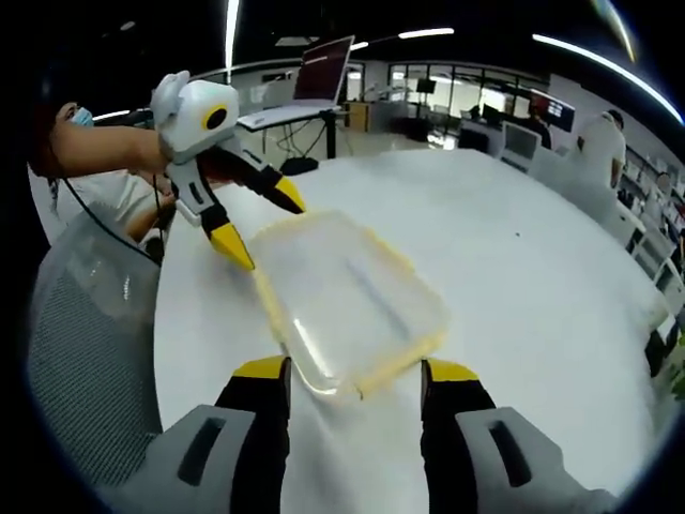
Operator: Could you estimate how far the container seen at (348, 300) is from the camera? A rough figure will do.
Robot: 22 centimetres
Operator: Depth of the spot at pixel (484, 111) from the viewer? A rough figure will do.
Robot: 331 centimetres
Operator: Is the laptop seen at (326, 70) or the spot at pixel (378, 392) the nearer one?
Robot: the spot at pixel (378, 392)
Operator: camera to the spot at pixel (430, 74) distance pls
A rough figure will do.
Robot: 377 centimetres
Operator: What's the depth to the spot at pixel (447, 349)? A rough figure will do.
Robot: 19 centimetres
